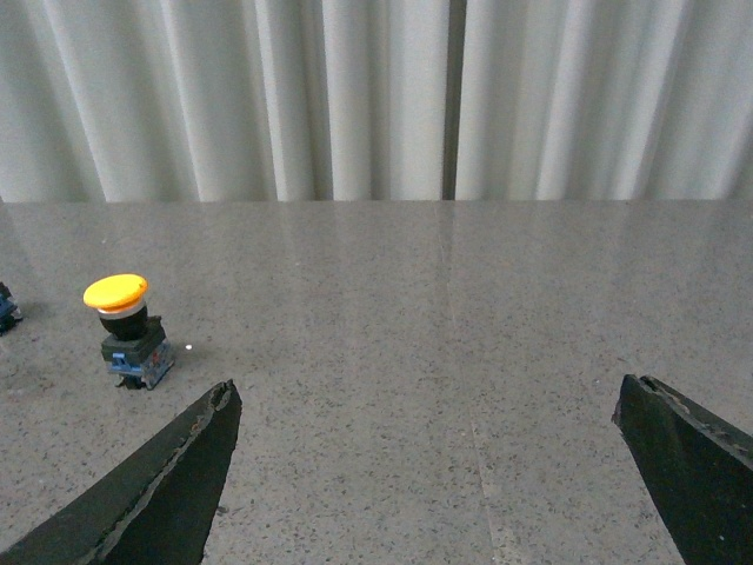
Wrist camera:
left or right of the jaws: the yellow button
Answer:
left
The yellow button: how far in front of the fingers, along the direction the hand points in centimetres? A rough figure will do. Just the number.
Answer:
18
